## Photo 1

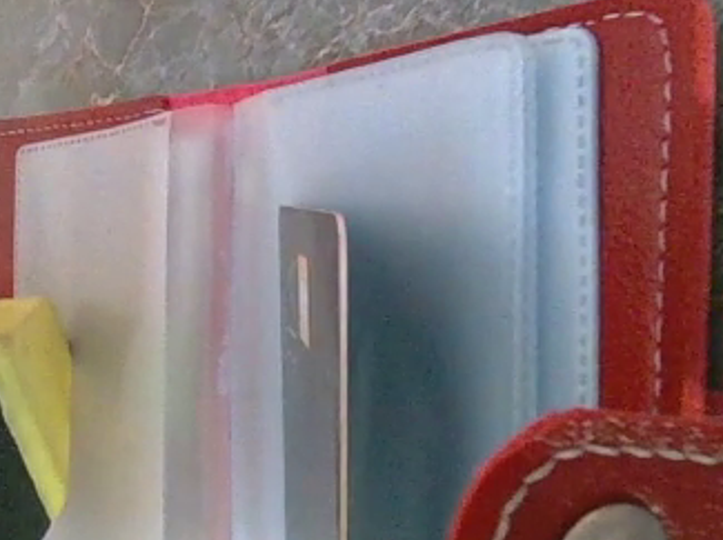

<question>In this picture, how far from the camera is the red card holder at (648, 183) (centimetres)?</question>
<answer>approximately 8.8cm</answer>
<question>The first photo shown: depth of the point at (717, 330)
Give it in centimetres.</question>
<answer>approximately 8.9cm</answer>
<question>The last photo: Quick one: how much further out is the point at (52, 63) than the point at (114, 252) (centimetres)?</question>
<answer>approximately 5.5cm</answer>
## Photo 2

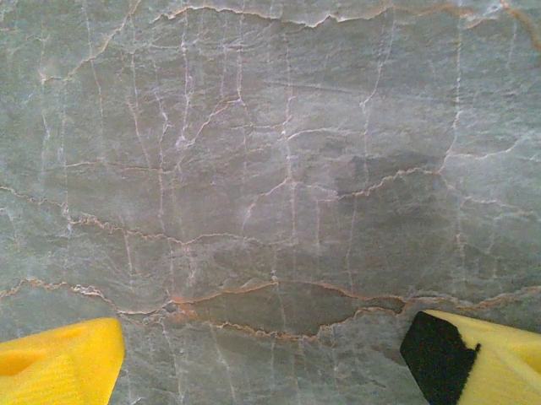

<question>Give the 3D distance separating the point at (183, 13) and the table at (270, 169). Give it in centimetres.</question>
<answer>approximately 6.1cm</answer>
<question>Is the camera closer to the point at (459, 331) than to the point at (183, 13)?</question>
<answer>yes</answer>
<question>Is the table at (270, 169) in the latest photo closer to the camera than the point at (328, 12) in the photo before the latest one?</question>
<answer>yes</answer>
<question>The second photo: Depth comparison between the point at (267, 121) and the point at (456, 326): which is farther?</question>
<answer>the point at (267, 121)</answer>
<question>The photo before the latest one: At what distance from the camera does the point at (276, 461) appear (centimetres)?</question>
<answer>approximately 12.8cm</answer>
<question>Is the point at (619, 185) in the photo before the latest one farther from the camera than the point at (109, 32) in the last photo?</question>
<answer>no</answer>
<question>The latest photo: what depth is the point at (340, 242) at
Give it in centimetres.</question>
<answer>approximately 9.6cm</answer>
